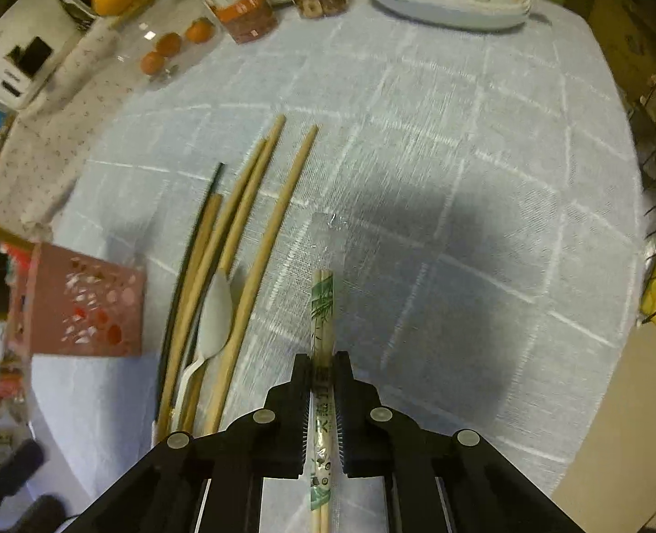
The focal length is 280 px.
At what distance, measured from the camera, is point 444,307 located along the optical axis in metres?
0.132

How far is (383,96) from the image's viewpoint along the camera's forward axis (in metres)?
0.168

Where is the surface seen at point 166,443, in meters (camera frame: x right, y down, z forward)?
(-0.045, 0.049, 0.058)

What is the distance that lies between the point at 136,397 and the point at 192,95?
29.1 cm

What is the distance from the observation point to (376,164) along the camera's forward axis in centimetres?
15.8

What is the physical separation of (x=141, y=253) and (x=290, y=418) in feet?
0.641

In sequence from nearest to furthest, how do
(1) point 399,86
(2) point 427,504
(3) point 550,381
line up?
(2) point 427,504, (3) point 550,381, (1) point 399,86

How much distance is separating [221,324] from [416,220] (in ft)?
0.410

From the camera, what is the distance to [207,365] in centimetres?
15.9

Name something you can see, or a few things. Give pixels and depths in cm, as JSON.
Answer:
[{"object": "loose chopsticks", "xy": [248, 206], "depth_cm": 17.2}]

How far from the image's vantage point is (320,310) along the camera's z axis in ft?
0.426

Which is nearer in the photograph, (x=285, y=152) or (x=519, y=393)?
(x=519, y=393)

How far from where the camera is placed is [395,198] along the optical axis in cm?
15.1

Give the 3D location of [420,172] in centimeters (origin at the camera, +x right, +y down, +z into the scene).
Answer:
(5.3, -5.5, 15.0)

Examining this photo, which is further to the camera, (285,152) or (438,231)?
(285,152)

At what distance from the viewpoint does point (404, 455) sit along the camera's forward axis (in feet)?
0.187

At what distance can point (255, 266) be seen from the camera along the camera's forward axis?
0.528 feet

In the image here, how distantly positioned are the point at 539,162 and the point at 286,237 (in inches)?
6.58
